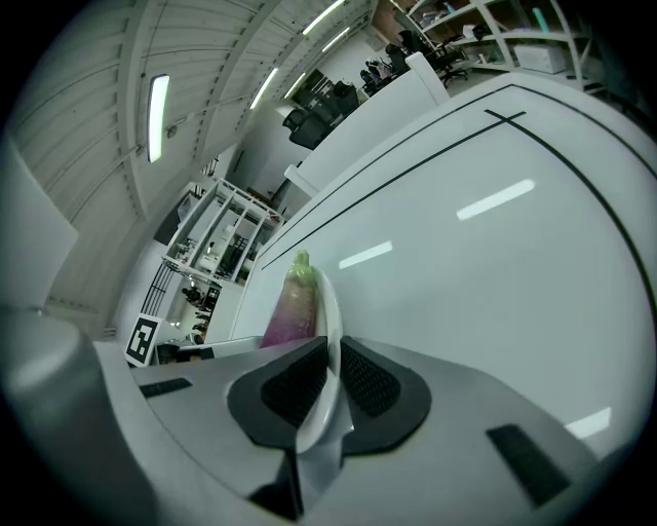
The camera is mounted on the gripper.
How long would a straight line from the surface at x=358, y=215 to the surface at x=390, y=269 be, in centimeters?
Best guess: 9.0 cm.
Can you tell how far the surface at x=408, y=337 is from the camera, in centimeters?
The camera is 8.5 cm from the surface at x=408, y=337.
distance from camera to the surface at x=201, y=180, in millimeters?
2769 mm or so.
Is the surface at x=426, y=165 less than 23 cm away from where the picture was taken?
yes
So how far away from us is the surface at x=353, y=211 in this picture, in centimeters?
19.2 cm.
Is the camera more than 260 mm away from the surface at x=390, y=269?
no
